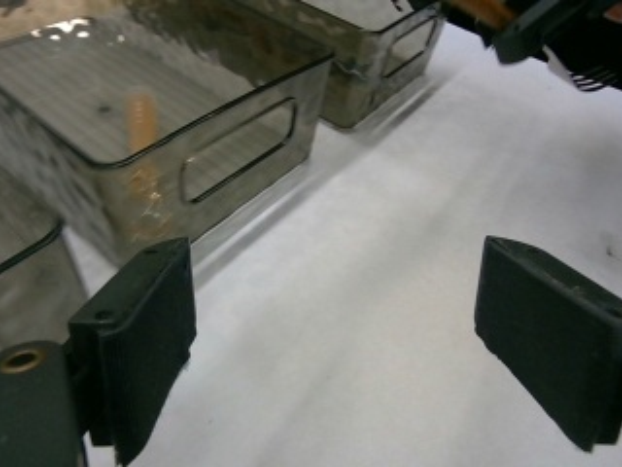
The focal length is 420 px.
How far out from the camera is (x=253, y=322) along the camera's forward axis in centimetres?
20.7

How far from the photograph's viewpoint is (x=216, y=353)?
0.635ft

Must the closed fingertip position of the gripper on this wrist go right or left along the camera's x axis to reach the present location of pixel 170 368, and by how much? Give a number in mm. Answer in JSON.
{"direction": "left", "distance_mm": 36}

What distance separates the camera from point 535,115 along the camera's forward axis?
1.277ft

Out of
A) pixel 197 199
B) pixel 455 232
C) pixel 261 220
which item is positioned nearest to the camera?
pixel 197 199

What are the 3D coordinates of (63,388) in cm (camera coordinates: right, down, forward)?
(-3.4, 2.1, 5.6)

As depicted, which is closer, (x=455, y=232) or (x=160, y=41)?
(x=455, y=232)

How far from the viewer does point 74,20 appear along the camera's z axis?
0.360 metres

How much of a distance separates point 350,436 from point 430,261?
114 millimetres

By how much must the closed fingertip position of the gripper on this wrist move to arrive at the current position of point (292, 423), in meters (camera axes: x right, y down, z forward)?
(-0.015, 0.073, 0.065)

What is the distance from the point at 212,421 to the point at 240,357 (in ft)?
0.099

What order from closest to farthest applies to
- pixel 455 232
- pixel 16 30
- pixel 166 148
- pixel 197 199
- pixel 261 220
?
pixel 166 148, pixel 197 199, pixel 261 220, pixel 455 232, pixel 16 30

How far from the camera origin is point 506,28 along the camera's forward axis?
0.219 m

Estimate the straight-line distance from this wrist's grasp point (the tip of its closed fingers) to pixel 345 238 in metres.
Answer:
0.140

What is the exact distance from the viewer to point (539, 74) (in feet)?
1.470

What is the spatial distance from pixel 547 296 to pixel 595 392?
0.017 meters

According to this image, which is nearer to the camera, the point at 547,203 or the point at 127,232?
the point at 127,232

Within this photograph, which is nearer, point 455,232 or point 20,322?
point 20,322

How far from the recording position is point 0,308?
4.96 inches

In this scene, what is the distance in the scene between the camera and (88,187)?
0.553 ft

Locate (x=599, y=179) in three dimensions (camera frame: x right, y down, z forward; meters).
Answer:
(0.229, -0.042, 0.336)

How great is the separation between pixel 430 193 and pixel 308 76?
120 millimetres

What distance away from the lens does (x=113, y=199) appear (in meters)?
0.166

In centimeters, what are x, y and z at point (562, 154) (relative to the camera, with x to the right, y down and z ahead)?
(20.9, -6.5, 35.2)

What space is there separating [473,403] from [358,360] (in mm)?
57

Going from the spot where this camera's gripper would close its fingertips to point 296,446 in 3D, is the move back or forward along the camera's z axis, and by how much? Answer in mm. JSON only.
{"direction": "forward", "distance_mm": 60}

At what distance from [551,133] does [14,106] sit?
1.282ft
